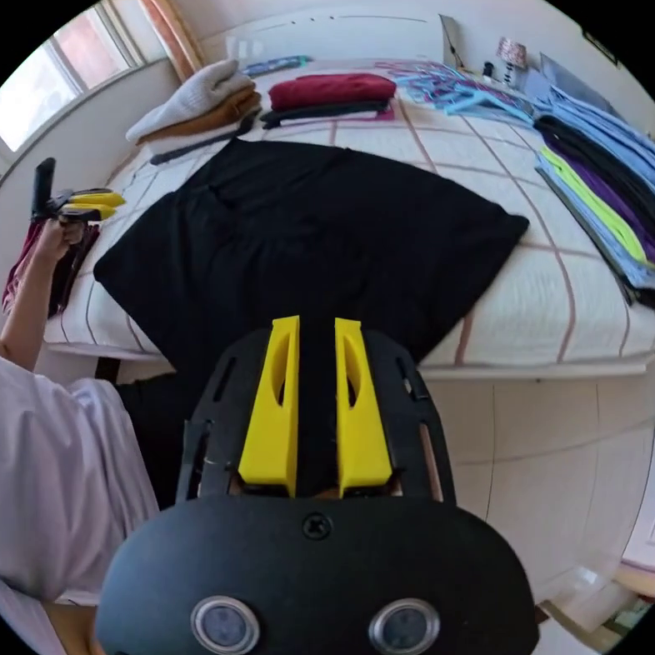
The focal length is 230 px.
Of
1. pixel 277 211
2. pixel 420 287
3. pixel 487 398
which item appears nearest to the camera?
pixel 420 287

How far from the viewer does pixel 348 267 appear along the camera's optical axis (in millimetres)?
294

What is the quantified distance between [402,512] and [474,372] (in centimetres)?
35.2

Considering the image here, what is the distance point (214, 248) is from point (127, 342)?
0.282 m

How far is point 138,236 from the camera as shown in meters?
0.363

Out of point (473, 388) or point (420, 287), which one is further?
point (473, 388)

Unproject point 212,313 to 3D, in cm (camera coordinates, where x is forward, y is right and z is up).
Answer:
(29.8, -15.7, 2.2)

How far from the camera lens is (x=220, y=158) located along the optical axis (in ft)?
1.504

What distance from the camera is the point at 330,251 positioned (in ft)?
0.998

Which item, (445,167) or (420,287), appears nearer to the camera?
(420,287)

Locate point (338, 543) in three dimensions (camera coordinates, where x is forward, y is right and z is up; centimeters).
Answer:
(3.7, 0.3, -4.7)

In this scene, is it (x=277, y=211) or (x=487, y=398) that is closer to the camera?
(x=277, y=211)

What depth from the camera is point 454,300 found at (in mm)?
267

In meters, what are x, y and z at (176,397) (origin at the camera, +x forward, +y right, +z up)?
(0.290, -0.224, -0.098)

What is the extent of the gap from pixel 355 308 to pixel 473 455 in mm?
781

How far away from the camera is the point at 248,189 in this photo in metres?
0.382

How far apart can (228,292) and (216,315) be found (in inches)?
1.42

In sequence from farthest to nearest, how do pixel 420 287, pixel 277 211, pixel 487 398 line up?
pixel 487 398 > pixel 277 211 > pixel 420 287

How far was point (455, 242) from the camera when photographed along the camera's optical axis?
0.933ft

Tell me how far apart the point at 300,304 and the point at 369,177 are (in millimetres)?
260

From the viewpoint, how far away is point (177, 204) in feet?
1.259

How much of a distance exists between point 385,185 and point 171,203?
1.369 ft

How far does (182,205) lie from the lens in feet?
1.251
